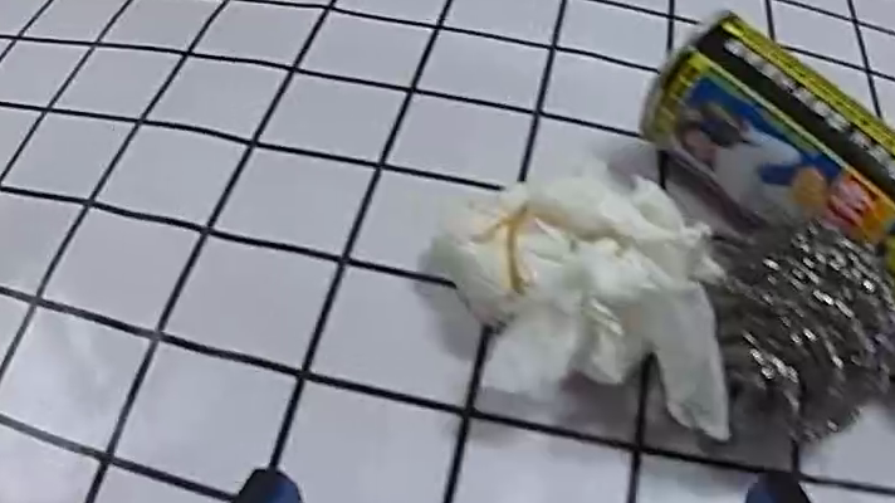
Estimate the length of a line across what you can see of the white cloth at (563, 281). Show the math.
Actual span: about 8.0 cm
Edge pixels: (431, 251), (713, 316)
Apparent span = sqrt((713 - 431)^2 + (316 - 251)^2) = 289 px
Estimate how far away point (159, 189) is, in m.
0.234
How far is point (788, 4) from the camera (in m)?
0.333
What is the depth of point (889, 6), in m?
0.348
